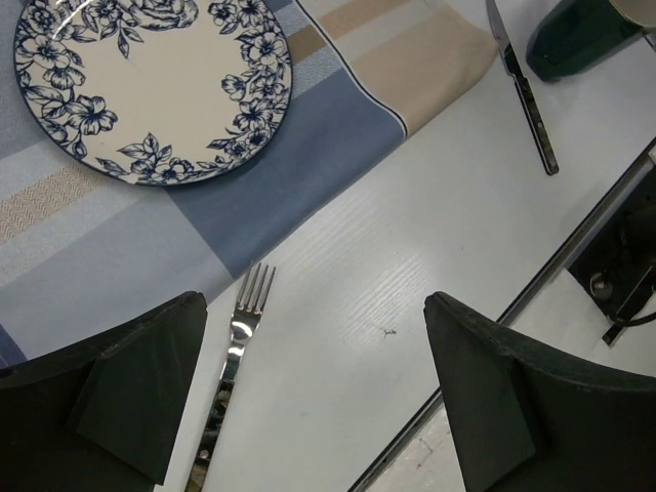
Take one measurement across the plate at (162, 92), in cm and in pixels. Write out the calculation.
Real size ≈ 20.7 cm
Edge pixels: (21, 92), (290, 92)
Size in the image = 290 - 21 = 269 px
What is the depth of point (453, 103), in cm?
42.9
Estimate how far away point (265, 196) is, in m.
0.347
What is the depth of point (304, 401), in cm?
34.5
